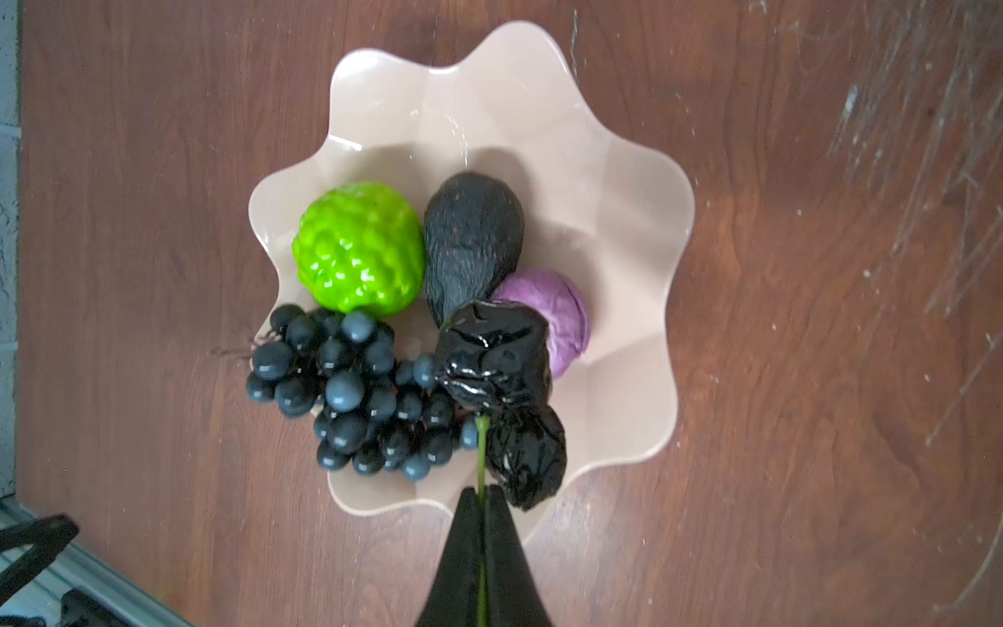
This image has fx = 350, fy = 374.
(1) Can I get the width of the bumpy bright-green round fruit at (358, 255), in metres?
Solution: 0.067 m
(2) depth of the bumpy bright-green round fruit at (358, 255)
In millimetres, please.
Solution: 178 mm
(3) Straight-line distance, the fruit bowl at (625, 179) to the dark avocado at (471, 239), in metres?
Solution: 0.079 m
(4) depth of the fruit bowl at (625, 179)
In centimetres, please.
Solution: 16.7 cm
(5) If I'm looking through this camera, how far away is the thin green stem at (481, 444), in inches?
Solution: 4.2 in
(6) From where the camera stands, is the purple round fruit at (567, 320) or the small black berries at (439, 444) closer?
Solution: the purple round fruit
